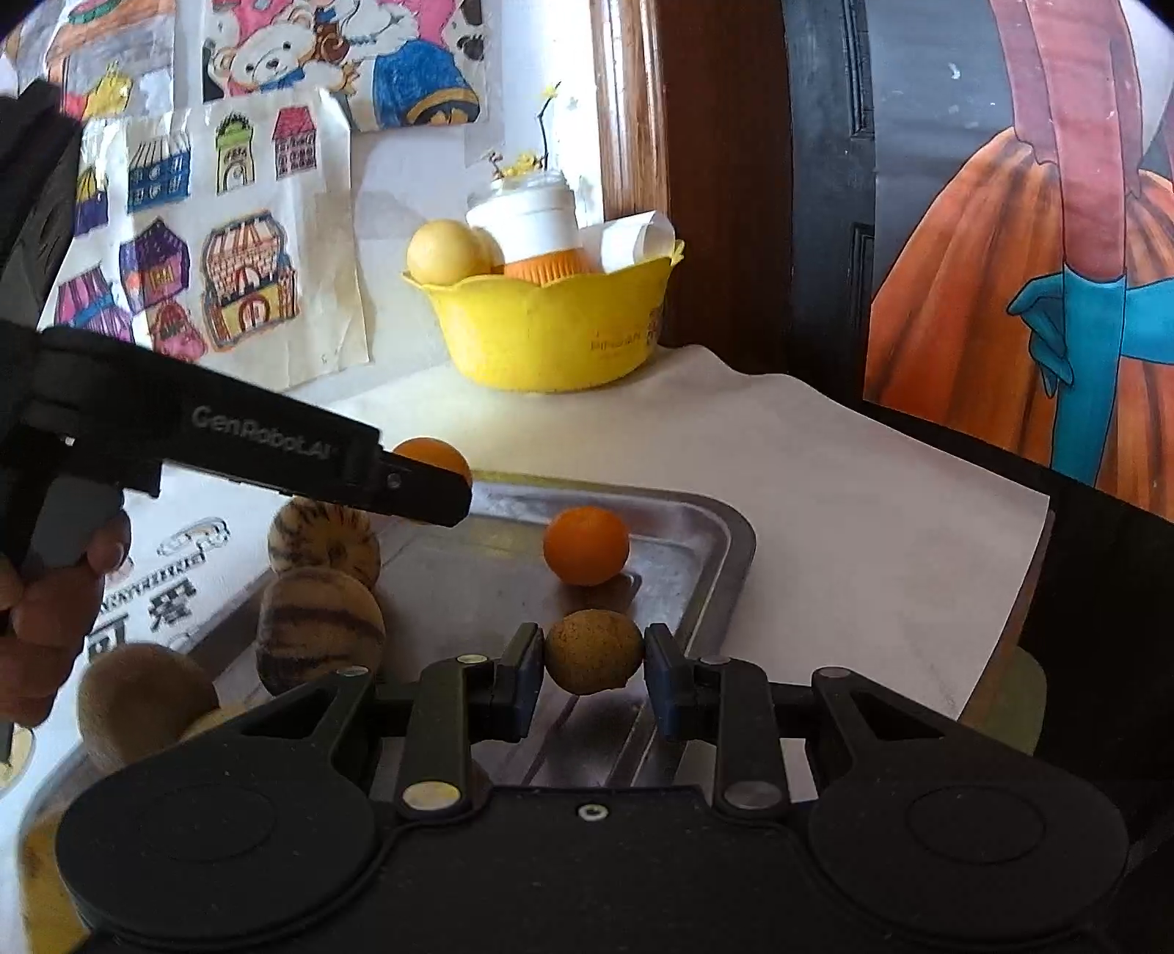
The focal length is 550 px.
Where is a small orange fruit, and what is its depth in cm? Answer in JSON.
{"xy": [585, 544], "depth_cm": 20.6}
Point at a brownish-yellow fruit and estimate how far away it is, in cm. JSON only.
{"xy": [596, 647], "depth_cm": 12.5}
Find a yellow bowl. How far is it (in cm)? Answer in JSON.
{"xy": [577, 332], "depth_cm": 35.1}
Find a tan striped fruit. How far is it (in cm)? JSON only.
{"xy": [320, 624], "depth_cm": 15.7}
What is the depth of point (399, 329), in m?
0.458
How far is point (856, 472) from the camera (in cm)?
29.0
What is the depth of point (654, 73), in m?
0.358
